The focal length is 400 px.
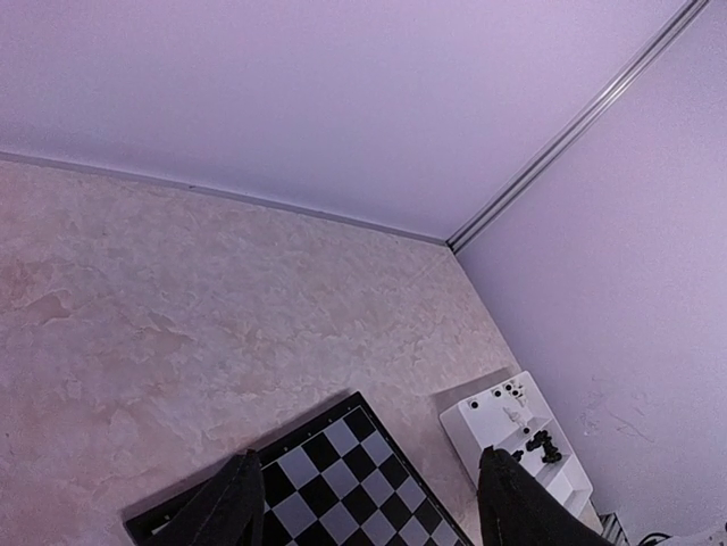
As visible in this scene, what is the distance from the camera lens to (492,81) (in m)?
0.585

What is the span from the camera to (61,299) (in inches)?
11.36

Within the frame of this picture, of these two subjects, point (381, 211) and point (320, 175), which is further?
point (381, 211)

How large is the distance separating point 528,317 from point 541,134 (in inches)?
15.65

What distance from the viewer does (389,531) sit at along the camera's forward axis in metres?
0.331

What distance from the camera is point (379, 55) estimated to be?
0.475 meters

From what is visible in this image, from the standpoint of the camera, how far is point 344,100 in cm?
51.9

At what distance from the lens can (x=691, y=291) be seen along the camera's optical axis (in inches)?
23.10

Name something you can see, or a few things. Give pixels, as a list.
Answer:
- tray [483, 428]

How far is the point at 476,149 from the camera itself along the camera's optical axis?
0.715 metres

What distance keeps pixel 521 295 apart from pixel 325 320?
0.533 m

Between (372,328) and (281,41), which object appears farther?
(372,328)

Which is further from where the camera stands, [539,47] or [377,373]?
[539,47]

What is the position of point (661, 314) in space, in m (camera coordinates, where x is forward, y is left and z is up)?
(0.629, -0.575, -0.078)

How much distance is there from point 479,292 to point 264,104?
0.658 m

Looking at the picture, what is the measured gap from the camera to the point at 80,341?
0.919ft

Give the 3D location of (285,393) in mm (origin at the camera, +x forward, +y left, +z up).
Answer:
(391, 81, -121)

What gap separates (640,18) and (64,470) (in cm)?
105.6
